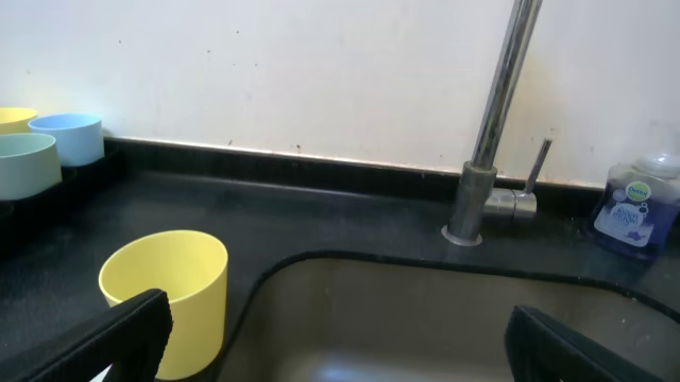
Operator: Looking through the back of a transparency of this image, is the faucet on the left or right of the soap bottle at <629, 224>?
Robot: Right
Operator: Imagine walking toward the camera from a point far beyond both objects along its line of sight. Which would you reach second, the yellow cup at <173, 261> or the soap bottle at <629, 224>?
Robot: The yellow cup
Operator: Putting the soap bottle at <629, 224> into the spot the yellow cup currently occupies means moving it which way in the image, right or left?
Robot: Left
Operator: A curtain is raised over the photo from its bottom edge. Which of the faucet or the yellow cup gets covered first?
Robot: The yellow cup
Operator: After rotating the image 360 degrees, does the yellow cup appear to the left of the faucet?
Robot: Yes
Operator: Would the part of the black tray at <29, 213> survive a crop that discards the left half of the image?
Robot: No
